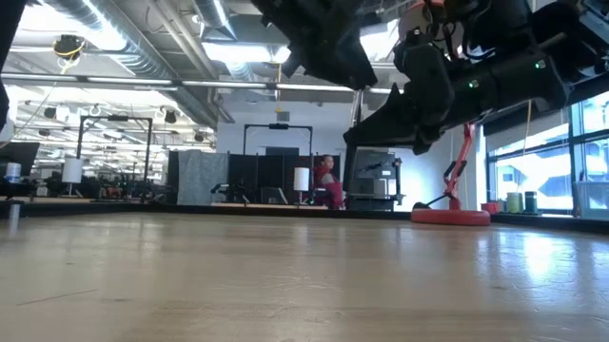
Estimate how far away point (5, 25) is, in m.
0.383
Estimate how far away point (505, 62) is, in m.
0.297
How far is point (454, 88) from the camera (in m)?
0.307
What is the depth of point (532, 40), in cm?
29.9
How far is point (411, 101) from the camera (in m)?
0.304
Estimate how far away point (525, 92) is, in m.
0.302
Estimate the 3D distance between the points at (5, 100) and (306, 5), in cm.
39.5
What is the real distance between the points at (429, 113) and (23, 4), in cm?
51.0
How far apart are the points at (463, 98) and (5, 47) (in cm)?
54.6
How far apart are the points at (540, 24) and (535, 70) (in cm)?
5.8
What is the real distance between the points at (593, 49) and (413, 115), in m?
0.178
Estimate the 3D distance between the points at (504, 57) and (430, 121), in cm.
11.2
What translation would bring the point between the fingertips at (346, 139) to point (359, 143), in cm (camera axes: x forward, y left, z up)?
0.0, -1.4, -0.6
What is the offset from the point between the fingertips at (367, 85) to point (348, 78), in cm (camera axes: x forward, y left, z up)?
0.6, 2.3, 1.1
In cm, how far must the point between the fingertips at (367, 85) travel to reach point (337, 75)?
4.0
